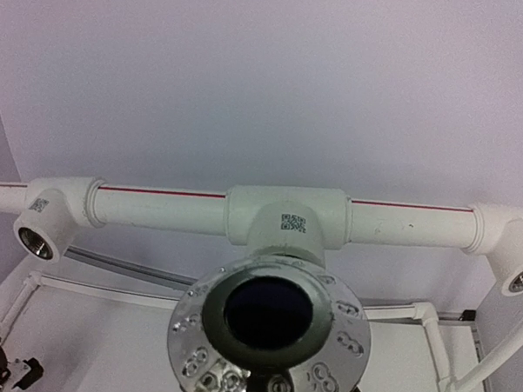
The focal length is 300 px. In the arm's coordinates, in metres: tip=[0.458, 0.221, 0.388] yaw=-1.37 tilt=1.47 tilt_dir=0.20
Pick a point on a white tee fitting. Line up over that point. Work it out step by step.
White tee fitting: pixel (287, 222)
Where the gripper would land: (278, 354)
Error right in the image ≈ 0.006 m
Error up in the image ≈ 0.058 m
Image right, in the arm's axes = (cos(yaw), sin(yaw)) = (cos(-1.37), sin(-1.37)) = (0.199, -0.980)
Image up, in the arm's axes = (-sin(yaw), cos(yaw)) = (0.980, 0.199)
Move = error right × image right + error up × image up = 0.006 × (0.199, -0.980) + 0.058 × (0.980, 0.199) = (0.058, 0.006) m
New position = tip + move = (0.458, 0.221) + (0.058, 0.006) = (0.516, 0.227) m
Length of the move = √(0.058² + 0.006²) = 0.058 m
Lined up before the move (within 0.02 m)? 0.058 ≥ 0.02, so no
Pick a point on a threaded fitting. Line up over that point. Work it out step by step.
Threaded fitting: pixel (39, 242)
Where the gripper would land: (278, 354)
Error right in the image ≈ -0.143 m
Error up in the image ≈ 0.059 m
Image right, in the arm's axes = (cos(yaw), sin(yaw)) = (cos(-1.37), sin(-1.37)) = (0.199, -0.980)
Image up, in the arm's axes = (-sin(yaw), cos(yaw)) = (0.980, 0.199)
Move = error right × image right + error up × image up = -0.143 × (0.199, -0.980) + 0.059 × (0.980, 0.199) = (0.029, 0.152) m
New position = tip + move = (0.458, 0.221) + (0.029, 0.152) = (0.487, 0.373) m
Length of the move = √(0.029² + 0.152²) = 0.155 m
Lined up before the move (within 0.02 m)? 0.155 ≥ 0.02, so no
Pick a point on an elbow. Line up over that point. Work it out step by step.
Elbow: pixel (522, 266)
Where the gripper would land: (278, 354)
Error right in the image ≈ 0.137 m
Error up in the image ≈ 0.033 m
Image right, in the arm's axes = (cos(yaw), sin(yaw)) = (cos(-1.37), sin(-1.37)) = (0.199, -0.980)
Image up, in the arm's axes = (-sin(yaw), cos(yaw)) = (0.980, 0.199)
Move = error right × image right + error up × image up = 0.137 × (0.199, -0.980) + 0.033 × (0.980, 0.199) = (0.060, -0.128) m
New position = tip + move = (0.458, 0.221) + (0.060, -0.128) = (0.518, 0.093) m
Length of the move = √(0.060² + (-0.128)²) = 0.141 m
Lined up before the move (within 0.02 m)? 0.141 ≥ 0.02, so no
